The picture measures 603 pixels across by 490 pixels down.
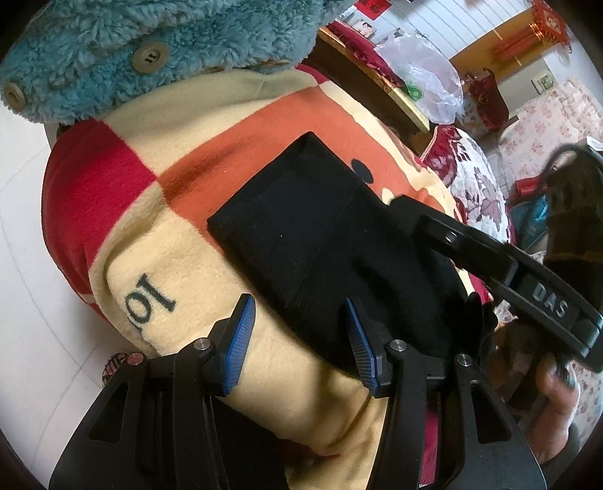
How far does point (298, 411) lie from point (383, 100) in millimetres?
730

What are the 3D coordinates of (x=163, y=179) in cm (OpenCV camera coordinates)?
(-7.5, -3.7, 10.9)

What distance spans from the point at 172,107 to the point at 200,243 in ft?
0.324

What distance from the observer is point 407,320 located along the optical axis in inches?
5.87

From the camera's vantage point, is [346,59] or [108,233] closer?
[108,233]

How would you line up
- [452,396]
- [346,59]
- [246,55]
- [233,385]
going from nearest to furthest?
[452,396] → [233,385] → [246,55] → [346,59]

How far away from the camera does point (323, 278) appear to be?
13.5 cm

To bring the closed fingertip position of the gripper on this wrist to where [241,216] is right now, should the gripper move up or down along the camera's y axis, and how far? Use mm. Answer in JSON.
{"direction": "up", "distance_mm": 51}

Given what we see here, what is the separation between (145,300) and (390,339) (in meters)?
0.114

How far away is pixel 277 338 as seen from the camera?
127 mm

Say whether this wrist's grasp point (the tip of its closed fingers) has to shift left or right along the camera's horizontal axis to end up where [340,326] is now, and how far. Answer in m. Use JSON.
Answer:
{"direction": "right", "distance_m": 0.025}

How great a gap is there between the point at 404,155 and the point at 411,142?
37.2 centimetres

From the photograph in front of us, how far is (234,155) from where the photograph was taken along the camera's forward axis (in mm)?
151

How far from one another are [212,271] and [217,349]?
53 mm

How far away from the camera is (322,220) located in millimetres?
147

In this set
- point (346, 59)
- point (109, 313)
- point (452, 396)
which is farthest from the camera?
point (346, 59)

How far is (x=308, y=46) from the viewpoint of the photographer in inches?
7.11

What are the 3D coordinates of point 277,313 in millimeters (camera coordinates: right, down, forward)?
(-13, 39, 132)

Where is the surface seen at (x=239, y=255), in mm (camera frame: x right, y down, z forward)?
(-32, 5, 123)

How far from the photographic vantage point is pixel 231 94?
16.2 cm

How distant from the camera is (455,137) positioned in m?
0.515

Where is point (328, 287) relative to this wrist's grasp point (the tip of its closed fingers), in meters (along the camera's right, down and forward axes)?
(0.018, -0.011, 0.003)

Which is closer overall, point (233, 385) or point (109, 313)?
point (233, 385)

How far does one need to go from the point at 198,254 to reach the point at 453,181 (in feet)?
1.762

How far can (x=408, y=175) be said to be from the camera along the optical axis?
305 mm

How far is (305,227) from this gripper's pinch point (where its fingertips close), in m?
0.048

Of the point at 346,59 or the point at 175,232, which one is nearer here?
the point at 175,232
